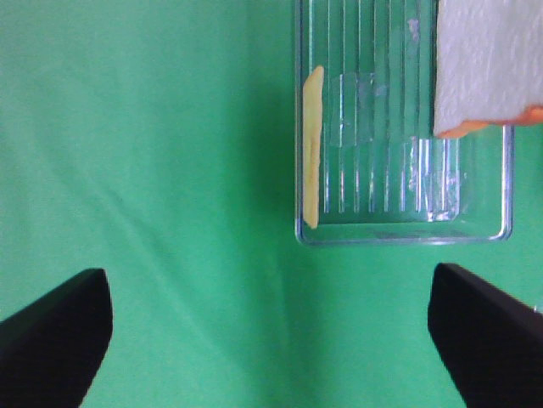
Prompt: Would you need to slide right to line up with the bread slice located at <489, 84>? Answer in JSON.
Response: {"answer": true}

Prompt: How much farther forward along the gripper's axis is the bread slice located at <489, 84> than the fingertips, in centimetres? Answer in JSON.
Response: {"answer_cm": 14.0}

